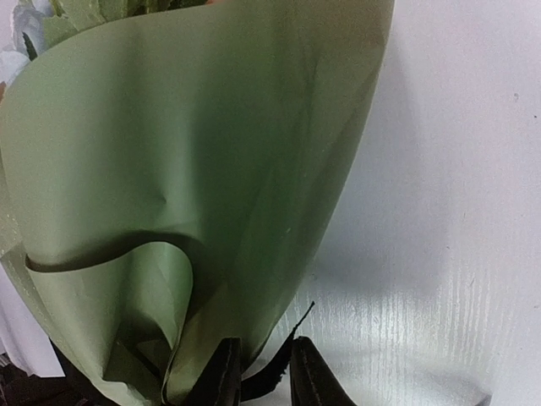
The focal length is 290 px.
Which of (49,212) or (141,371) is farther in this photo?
(141,371)

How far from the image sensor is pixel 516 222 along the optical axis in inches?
3.74

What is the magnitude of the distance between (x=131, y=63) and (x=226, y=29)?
42 mm

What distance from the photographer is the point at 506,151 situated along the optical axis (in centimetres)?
9.3

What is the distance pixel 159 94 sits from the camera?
0.11m

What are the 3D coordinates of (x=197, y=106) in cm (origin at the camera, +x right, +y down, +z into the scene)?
(-2.8, -4.0, 11.5)

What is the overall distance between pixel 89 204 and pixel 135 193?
20 mm

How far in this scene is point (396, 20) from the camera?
0.333ft

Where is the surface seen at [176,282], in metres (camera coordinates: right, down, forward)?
(-0.042, 0.037, 0.131)

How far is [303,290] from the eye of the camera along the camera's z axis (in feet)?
0.44

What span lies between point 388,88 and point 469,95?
0.04 m

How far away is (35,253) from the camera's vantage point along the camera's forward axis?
0.311 feet

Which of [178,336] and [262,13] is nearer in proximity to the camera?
[262,13]

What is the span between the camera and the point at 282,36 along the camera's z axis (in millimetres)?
111

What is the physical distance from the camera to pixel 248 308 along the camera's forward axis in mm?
133

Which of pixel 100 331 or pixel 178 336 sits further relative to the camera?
pixel 178 336

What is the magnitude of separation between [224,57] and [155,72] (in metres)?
0.03

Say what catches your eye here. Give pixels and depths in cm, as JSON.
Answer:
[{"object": "olive-green paper", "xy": [195, 152], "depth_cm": 12.0}]
